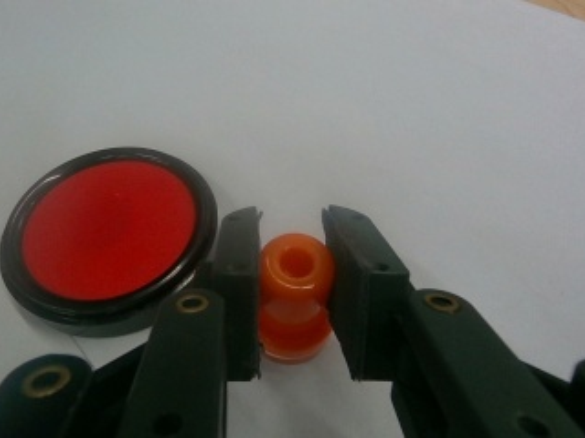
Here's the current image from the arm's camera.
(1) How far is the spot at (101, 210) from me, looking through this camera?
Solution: Maybe 12 cm.
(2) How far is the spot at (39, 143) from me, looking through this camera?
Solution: Maybe 16 cm.
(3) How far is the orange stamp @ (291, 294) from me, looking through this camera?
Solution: Maybe 9 cm.
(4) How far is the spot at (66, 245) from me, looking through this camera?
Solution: Maybe 12 cm.
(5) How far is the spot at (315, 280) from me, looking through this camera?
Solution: Maybe 9 cm.
